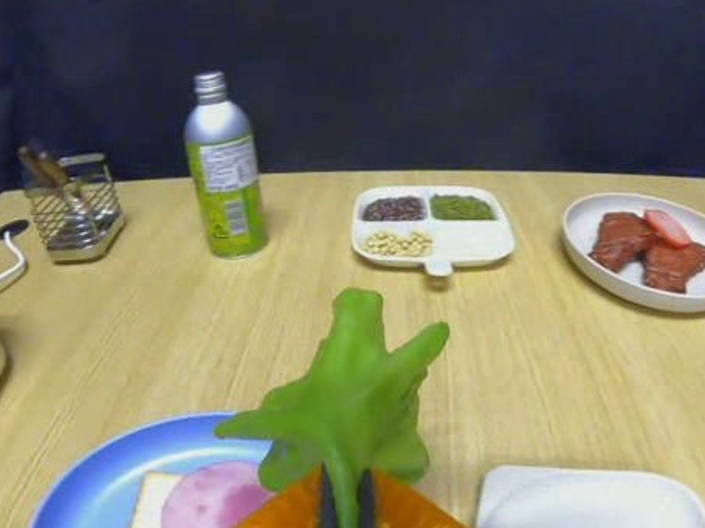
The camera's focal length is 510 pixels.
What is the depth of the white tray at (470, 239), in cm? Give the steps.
True size ≈ 16.8 cm
Edges: (352, 231), (512, 231)
Size in the image = 512 − 352 = 160 px
Depth = focal length × true size / size in the image = 510 × 16.8 / 160 = 53.5 cm
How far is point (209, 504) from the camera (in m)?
0.237
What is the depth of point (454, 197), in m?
0.592
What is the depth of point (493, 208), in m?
0.566
